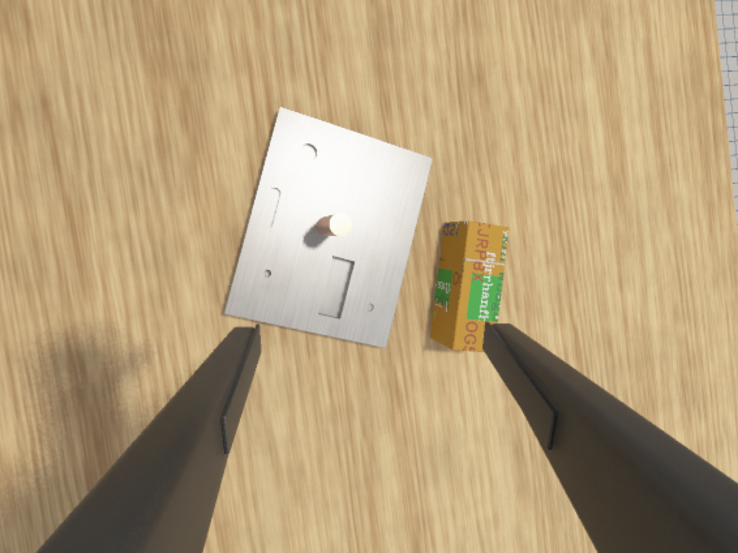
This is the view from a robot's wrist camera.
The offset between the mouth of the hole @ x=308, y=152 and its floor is 0.7 cm.
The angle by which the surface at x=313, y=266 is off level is 0 degrees.
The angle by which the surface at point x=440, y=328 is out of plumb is 0 degrees.
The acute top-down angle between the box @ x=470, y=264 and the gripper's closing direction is 82 degrees.
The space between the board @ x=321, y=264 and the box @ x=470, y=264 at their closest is 3.6 cm.
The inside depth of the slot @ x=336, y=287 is 1.0 cm.
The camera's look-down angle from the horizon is 71 degrees.
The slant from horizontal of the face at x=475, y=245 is 0 degrees.
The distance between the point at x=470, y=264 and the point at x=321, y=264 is 14.3 cm.
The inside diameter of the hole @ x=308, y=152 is 1.7 cm.
